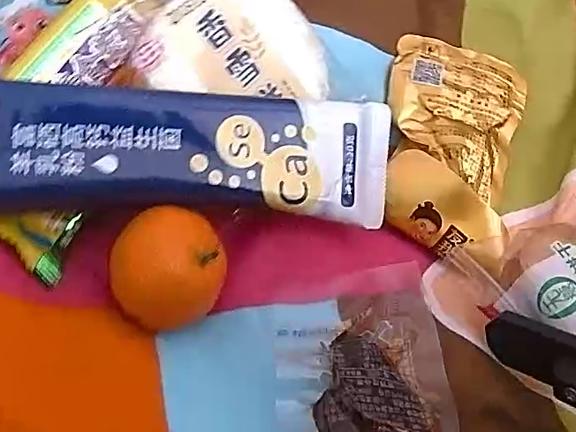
width of the small mandarin? I need it in centimetres. Leave out the unit.
3.6
Based on this photo, what's the distance between the crinkled gold foil packet at (x=455, y=110) and the small mandarin at (x=168, y=267)? I need it in centimetres. Leave out the unit.
14.8
Say the depth of the wrapped rice cracker. I need it in centimetres. Leave out the unit.
20.4
depth check: the crinkled gold foil packet vs the long navy-and-white milk powder sachet, which is farther
crinkled gold foil packet
